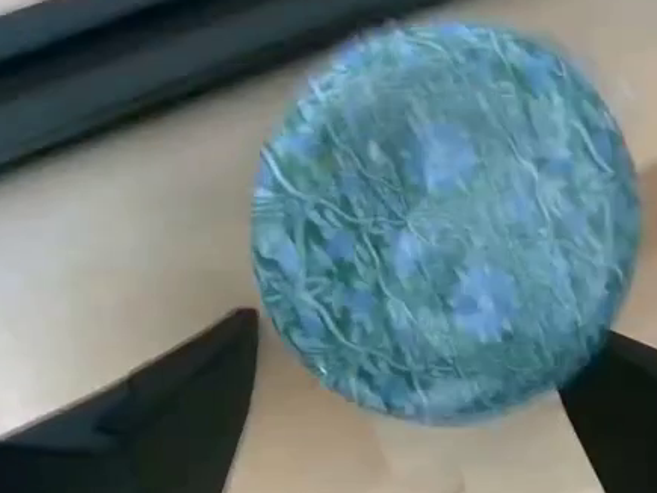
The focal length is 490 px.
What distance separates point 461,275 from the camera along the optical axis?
0.073 meters

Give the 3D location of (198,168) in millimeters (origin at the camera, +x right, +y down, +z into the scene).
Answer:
(-26, -16, 101)

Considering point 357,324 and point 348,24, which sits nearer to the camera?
point 357,324

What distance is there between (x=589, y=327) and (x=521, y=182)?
2.5 cm

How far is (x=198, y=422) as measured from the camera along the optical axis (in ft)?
0.259

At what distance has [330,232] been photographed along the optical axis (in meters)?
0.074

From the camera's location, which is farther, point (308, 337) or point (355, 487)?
point (355, 487)

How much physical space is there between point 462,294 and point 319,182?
0.028 metres

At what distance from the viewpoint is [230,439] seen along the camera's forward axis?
0.305 ft

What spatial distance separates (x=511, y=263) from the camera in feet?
0.239

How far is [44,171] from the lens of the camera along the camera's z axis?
9.9 centimetres

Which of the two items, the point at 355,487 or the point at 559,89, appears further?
the point at 355,487

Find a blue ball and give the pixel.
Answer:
(444, 220)

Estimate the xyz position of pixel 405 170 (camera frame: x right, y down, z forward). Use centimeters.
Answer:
(1.2, -1.1, 7.3)

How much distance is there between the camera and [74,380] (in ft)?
0.339

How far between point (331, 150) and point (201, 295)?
0.156ft

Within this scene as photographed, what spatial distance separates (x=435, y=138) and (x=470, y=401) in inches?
1.60

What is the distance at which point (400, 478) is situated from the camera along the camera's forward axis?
0.114m
